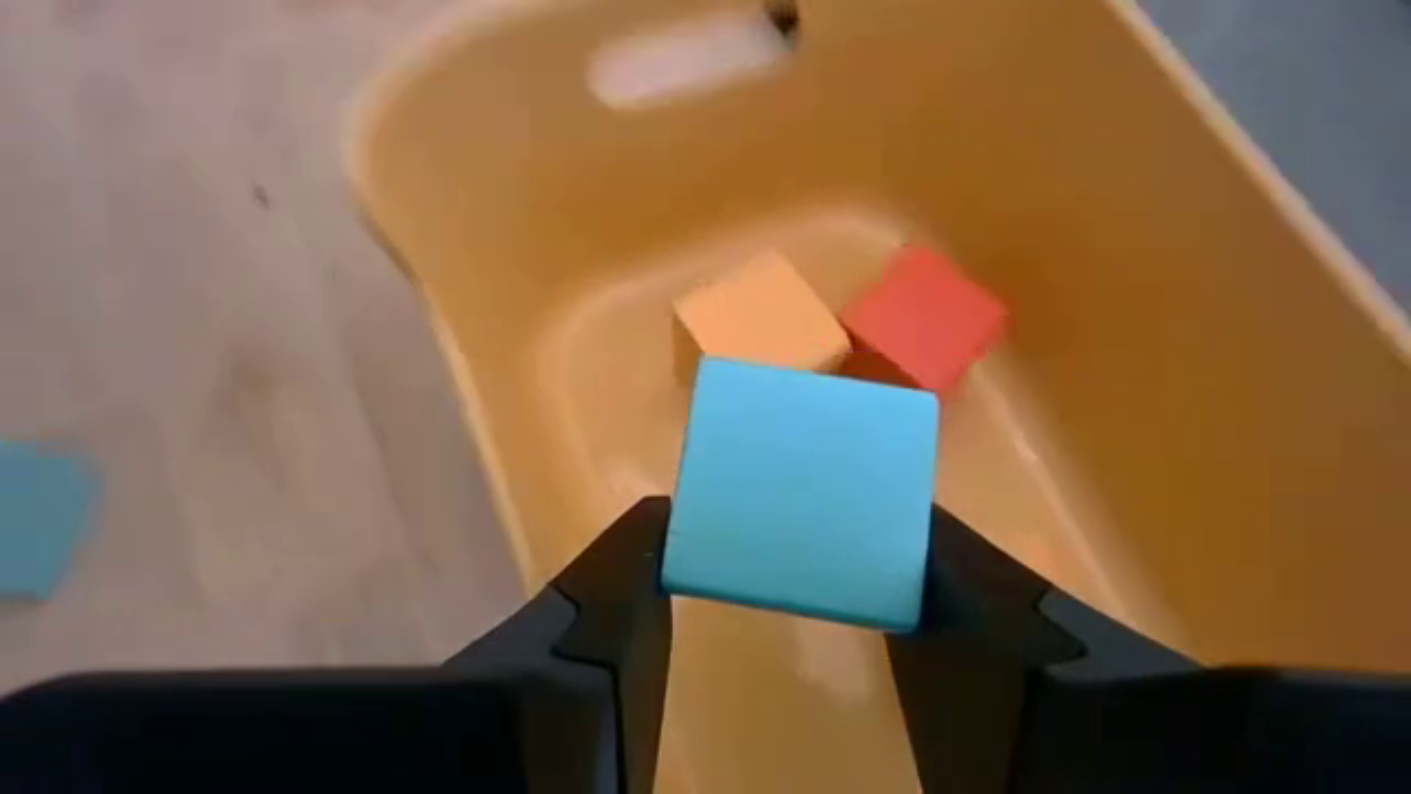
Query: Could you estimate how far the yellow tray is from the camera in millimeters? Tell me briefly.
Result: Roughly 152 mm from the viewpoint.
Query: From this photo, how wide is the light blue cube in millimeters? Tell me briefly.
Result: Best guess: 30 mm.
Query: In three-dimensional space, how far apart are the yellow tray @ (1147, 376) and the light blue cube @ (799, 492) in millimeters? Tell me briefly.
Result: Just about 109 mm.
